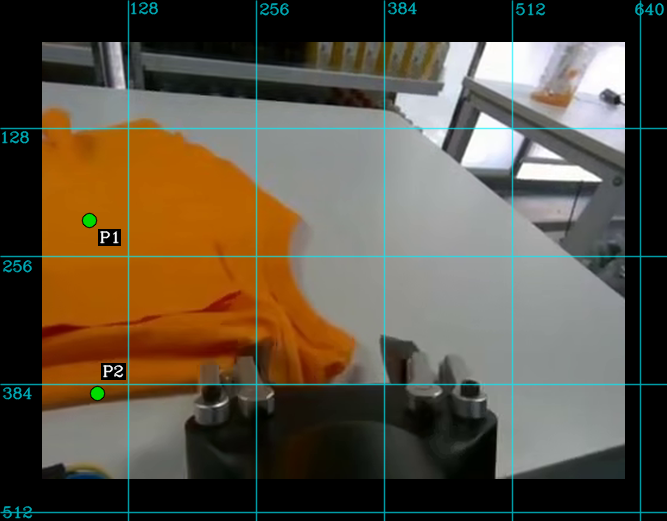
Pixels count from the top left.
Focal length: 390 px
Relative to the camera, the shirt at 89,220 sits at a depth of 308 millimetres.
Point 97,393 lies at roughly 195 millimetres from the camera.
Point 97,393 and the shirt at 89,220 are 169 millimetres apart.
